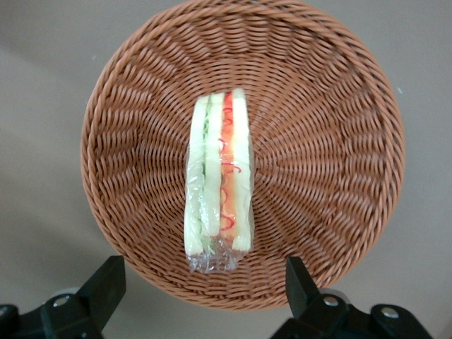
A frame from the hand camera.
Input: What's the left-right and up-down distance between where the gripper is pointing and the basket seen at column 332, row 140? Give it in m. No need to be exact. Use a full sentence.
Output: Along its own axes, the gripper should go toward the basket by 0.12 m to the right and 0.07 m up.
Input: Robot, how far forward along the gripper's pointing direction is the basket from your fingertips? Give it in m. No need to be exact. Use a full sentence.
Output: To be level with the basket, the gripper must still advance 0.13 m.
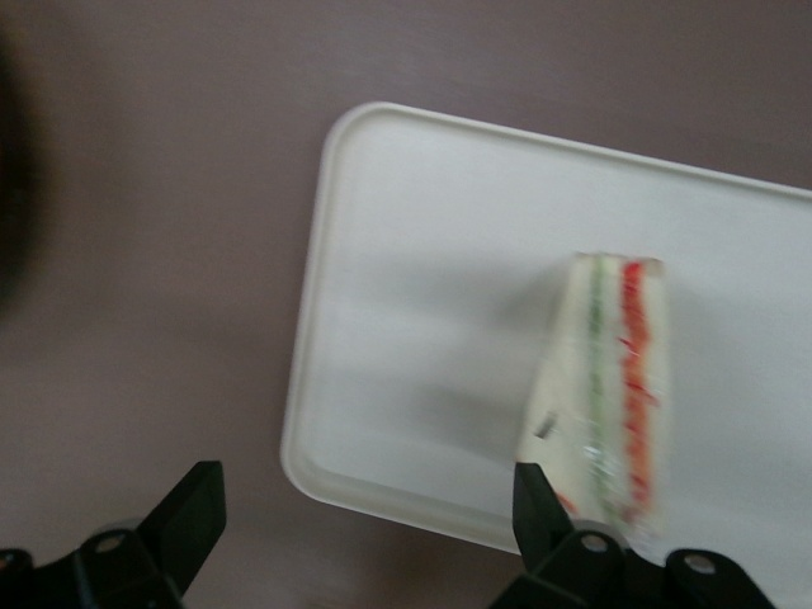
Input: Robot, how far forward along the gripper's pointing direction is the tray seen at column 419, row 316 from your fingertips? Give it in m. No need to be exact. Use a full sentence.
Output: To be level with the tray seen at column 419, row 316, the gripper must still advance 0.15 m.
